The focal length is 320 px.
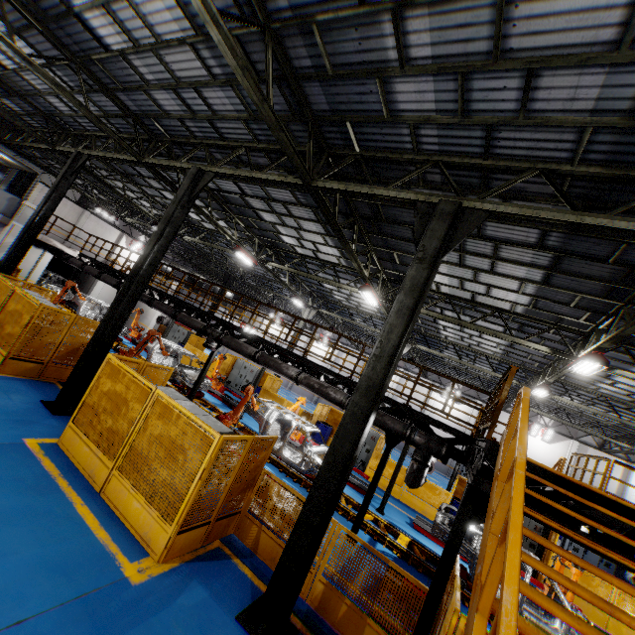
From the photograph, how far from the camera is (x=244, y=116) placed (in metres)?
8.31

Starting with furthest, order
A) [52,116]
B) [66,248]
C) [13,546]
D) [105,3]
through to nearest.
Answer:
[66,248], [52,116], [105,3], [13,546]

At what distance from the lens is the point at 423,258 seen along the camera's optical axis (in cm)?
591

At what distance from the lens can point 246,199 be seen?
44.6 ft

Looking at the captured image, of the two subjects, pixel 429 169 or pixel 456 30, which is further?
pixel 429 169

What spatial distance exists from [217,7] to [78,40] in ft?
18.4

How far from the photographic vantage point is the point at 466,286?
11.9 m

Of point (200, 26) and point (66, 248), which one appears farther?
point (66, 248)

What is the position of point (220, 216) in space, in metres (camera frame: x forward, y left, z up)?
(17.38, 5.29, 5.51)

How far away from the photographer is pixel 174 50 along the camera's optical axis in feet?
24.0

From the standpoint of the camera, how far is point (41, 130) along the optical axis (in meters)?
16.7

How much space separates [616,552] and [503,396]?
2.33 m

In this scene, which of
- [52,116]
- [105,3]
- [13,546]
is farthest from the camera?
[52,116]

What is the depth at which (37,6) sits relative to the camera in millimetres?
8031

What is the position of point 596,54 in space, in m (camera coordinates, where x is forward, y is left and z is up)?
(4.05, -3.56, 3.36)

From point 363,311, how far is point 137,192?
16784 millimetres

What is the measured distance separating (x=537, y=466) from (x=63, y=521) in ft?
25.2

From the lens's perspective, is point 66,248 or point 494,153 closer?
point 494,153

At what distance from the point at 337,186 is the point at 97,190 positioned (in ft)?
85.0

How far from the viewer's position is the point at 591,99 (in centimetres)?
457

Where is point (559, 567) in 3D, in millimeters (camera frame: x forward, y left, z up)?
(10242, -7794, -8050)

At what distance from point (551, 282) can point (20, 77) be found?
2037 centimetres

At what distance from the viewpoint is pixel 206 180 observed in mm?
9664
